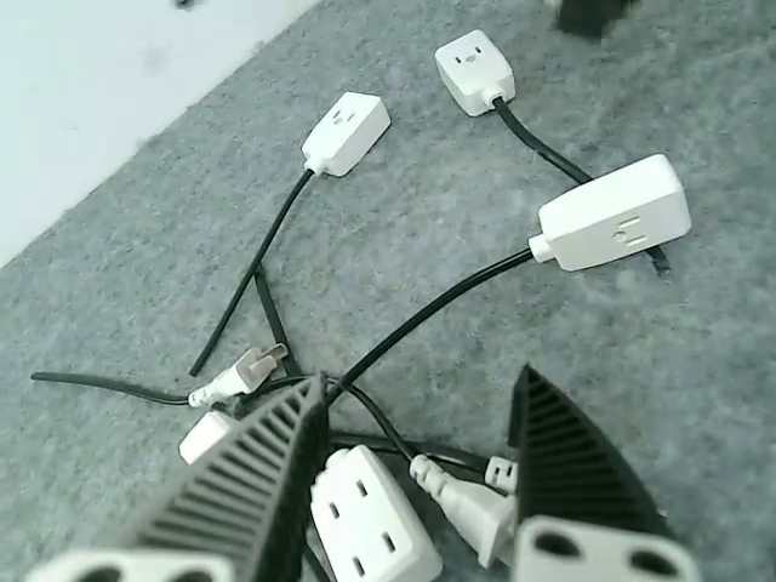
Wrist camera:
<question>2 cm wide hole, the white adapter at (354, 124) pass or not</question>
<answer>No.</answer>
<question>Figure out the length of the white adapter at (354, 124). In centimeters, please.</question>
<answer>5.5</answer>
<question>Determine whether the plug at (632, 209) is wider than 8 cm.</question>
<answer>No.</answer>
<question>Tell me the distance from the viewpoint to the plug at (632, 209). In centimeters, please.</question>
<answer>19.8</answer>
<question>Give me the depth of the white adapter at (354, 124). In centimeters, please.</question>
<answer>30.7</answer>
